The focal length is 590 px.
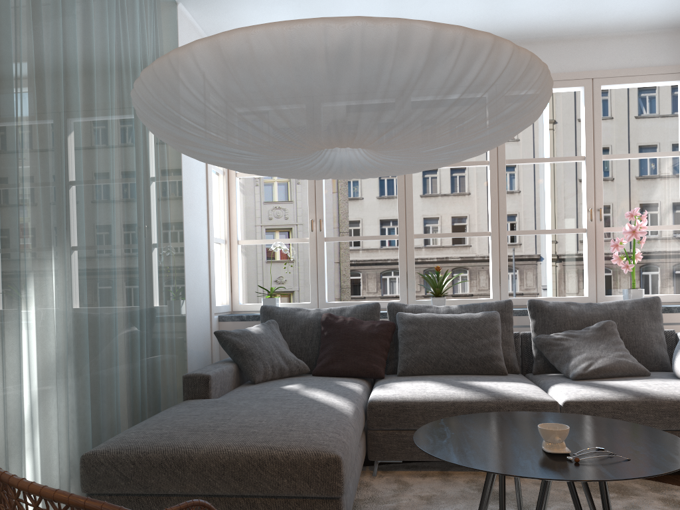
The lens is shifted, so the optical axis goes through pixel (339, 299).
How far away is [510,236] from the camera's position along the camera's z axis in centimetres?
5568

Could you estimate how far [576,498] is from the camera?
1.73m

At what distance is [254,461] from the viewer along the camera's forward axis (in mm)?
2050

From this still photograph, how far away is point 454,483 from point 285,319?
1.59m

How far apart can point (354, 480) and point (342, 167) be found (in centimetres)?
126

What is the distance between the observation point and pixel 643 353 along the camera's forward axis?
140 inches

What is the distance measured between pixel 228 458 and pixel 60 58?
68.8 inches

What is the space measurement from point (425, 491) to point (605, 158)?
2.91 meters

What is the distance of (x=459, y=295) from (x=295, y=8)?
55197 mm

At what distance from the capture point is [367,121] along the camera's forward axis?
173 centimetres

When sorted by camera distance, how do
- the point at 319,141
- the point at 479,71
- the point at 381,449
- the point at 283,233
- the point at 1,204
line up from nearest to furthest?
the point at 479,71
the point at 319,141
the point at 1,204
the point at 381,449
the point at 283,233

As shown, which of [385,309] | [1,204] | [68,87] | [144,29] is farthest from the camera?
[385,309]

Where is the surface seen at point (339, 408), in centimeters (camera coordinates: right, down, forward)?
(0, 50, 268)

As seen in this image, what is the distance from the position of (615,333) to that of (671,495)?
3.74 feet

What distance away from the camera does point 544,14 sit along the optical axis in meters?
3.95

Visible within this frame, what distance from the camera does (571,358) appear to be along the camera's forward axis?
11.2ft

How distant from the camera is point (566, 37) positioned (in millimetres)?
4297

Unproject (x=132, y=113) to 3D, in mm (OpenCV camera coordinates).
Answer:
(-1068, -953, 3022)

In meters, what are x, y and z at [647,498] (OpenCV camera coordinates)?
(1.37, 0.89, 2.61)

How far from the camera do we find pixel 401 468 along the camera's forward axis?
3142 millimetres

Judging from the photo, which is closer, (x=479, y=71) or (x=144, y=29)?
(x=479, y=71)

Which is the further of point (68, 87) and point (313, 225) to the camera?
point (313, 225)

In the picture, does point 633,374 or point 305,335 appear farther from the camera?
point 305,335
